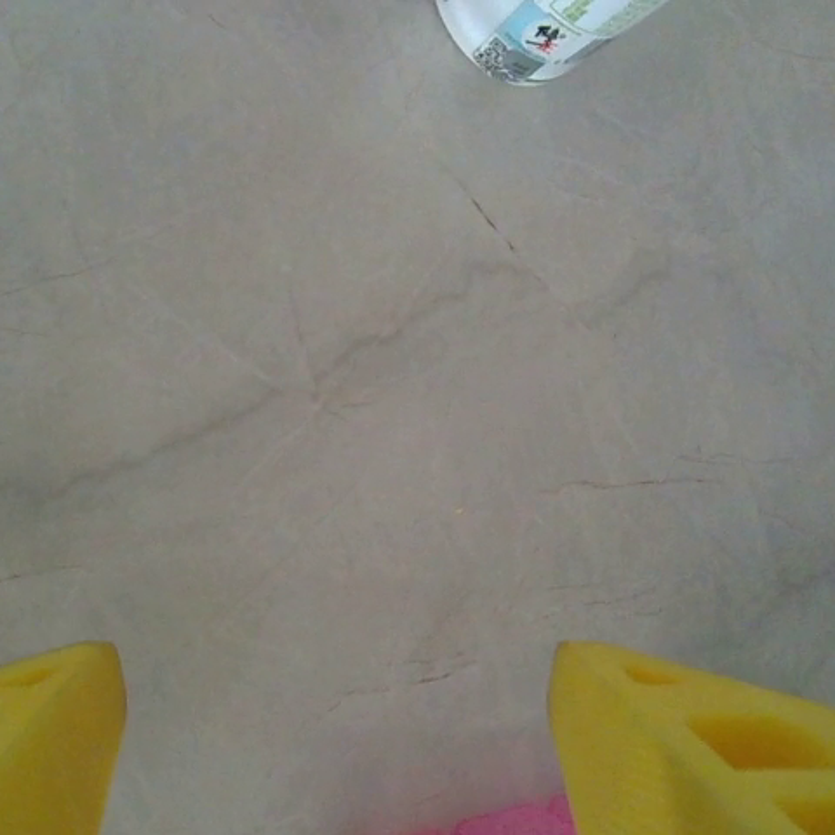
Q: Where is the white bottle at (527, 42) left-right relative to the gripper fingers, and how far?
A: From here, 47 millimeters right.
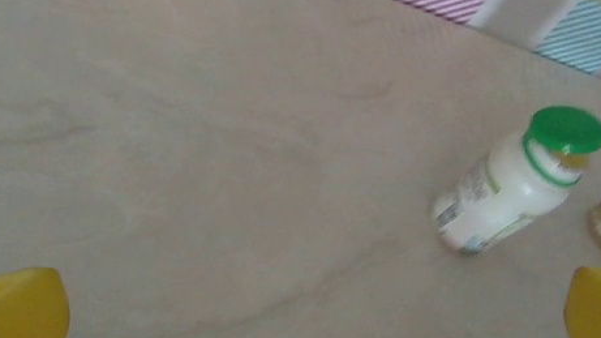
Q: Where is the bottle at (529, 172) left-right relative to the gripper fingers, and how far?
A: From here, 124 millimeters right.
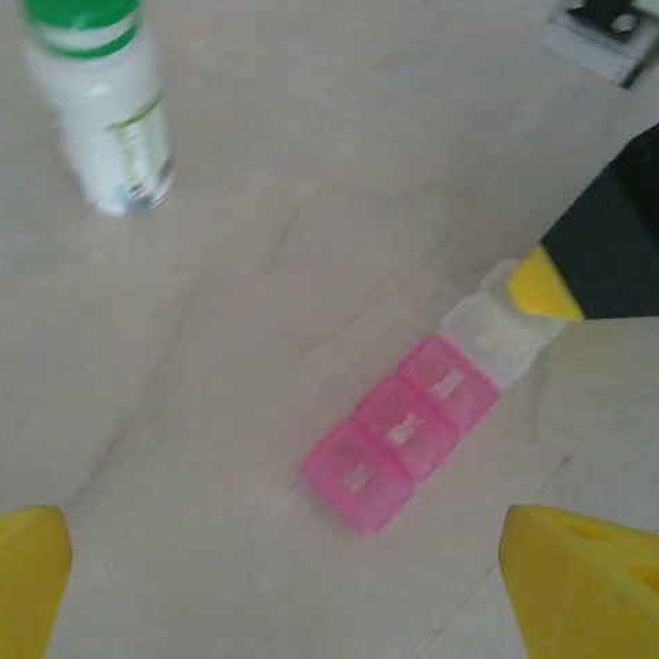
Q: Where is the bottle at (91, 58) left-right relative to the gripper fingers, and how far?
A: From here, 67 millimeters left.
